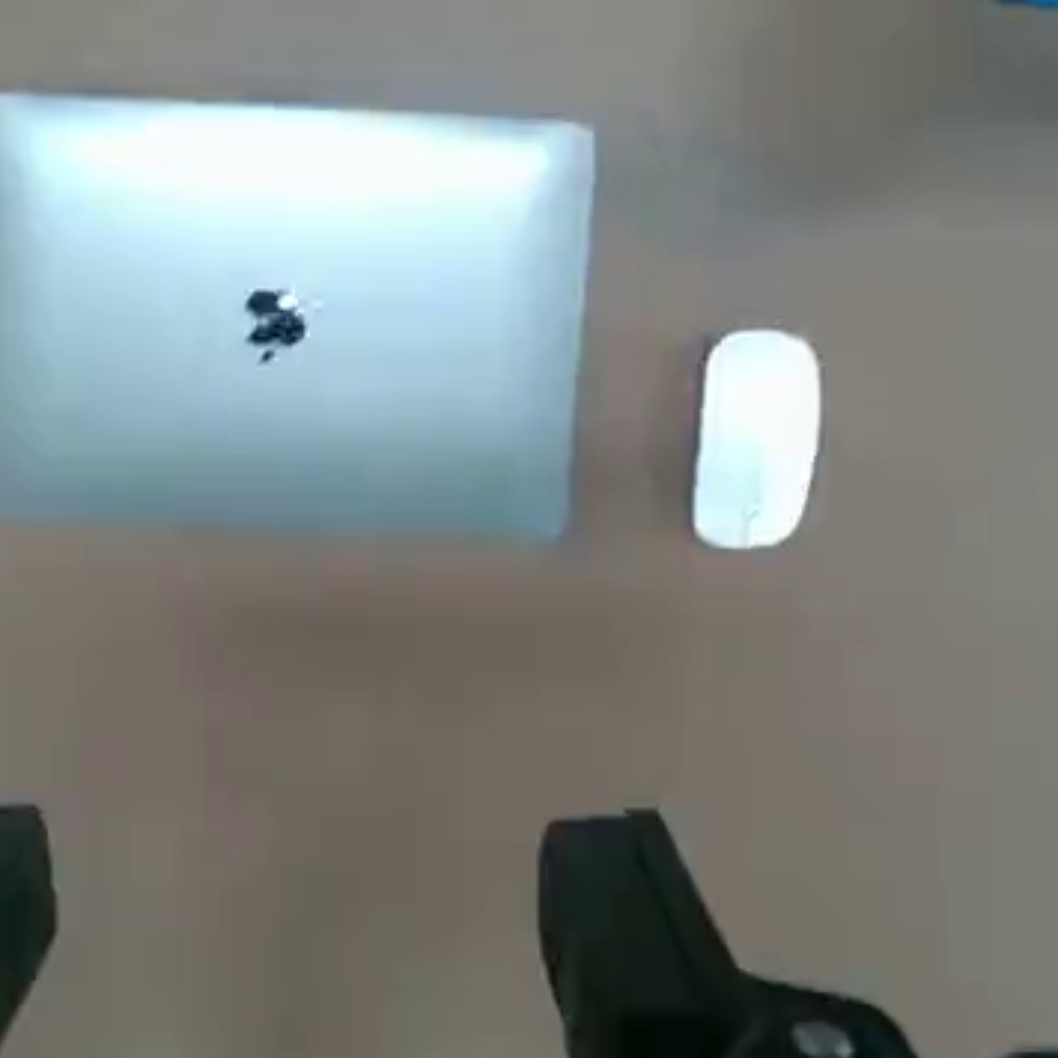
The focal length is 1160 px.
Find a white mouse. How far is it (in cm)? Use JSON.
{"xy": [758, 457], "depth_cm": 58.5}
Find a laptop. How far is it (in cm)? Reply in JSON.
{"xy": [260, 320], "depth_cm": 57.7}
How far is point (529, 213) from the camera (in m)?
0.568
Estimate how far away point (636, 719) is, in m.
0.629
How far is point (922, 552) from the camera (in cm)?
61.1
